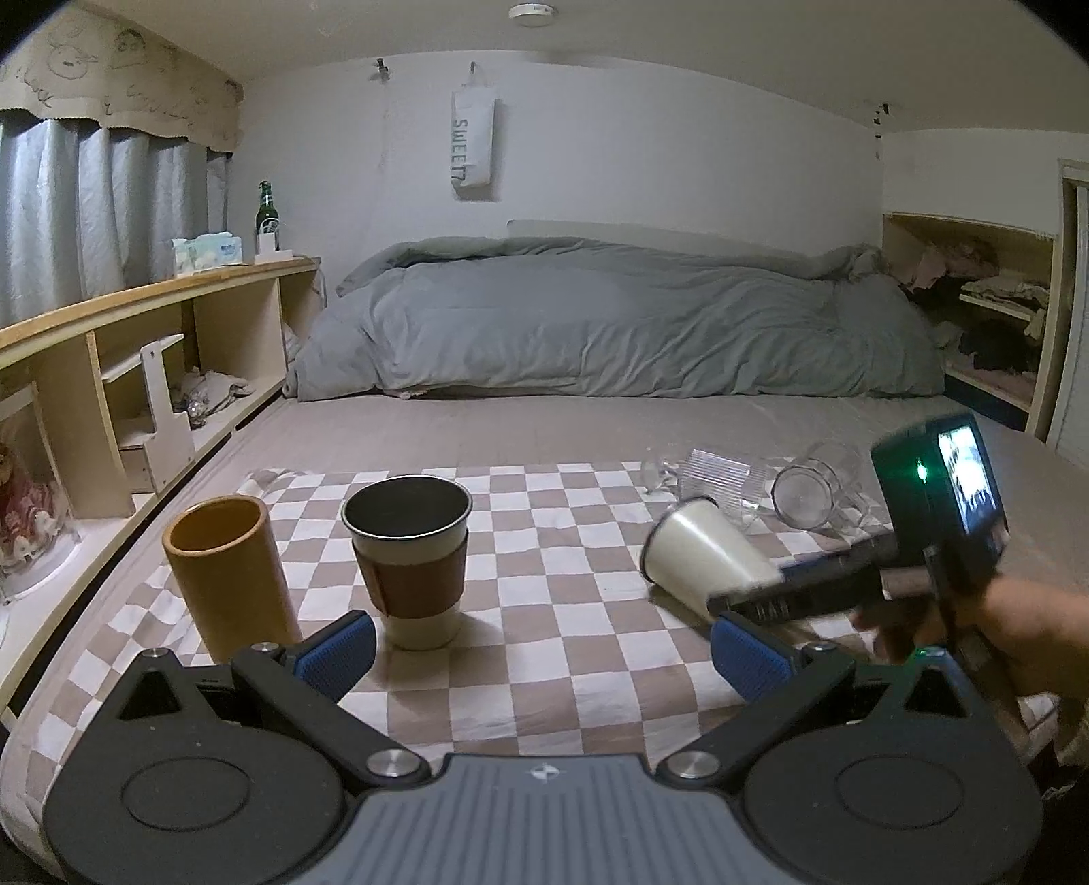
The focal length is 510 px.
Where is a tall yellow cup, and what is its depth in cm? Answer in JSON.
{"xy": [229, 576], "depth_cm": 24.1}
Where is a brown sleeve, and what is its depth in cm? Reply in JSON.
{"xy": [416, 590], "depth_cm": 30.5}
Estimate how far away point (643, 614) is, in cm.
37.9
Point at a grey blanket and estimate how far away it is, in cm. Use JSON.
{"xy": [613, 327], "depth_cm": 114.8}
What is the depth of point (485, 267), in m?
1.21
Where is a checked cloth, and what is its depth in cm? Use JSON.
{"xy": [545, 654], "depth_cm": 34.1}
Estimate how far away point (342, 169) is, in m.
1.18
